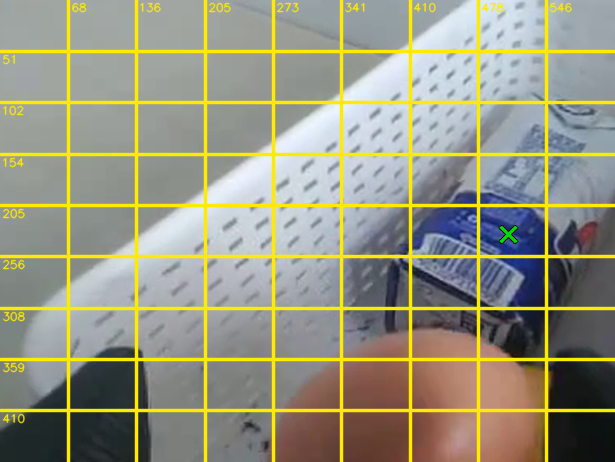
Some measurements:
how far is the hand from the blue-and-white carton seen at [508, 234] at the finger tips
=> roughly 122 mm
